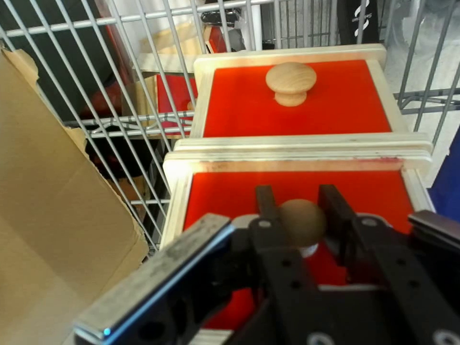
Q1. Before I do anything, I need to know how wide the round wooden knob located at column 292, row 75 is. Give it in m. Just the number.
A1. 0.031

